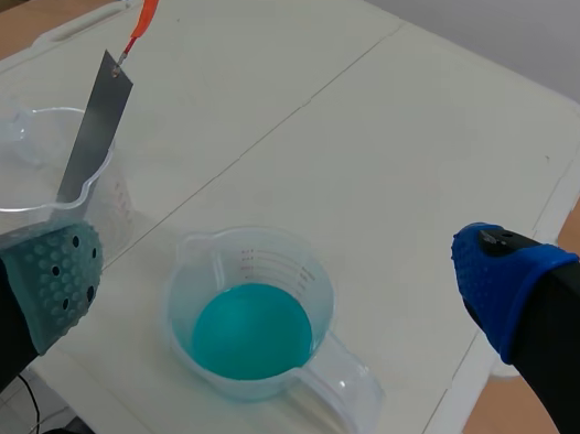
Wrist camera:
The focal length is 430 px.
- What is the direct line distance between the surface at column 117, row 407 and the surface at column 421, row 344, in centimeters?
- 22.3 cm
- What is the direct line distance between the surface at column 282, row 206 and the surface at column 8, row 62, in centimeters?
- 32.8 cm
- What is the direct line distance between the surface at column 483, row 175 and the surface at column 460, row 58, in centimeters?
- 18.3 cm
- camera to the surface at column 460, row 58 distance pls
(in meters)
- 0.524 m
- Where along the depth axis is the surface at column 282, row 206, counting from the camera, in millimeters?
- 392 mm
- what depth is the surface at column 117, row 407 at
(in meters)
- 0.291 m
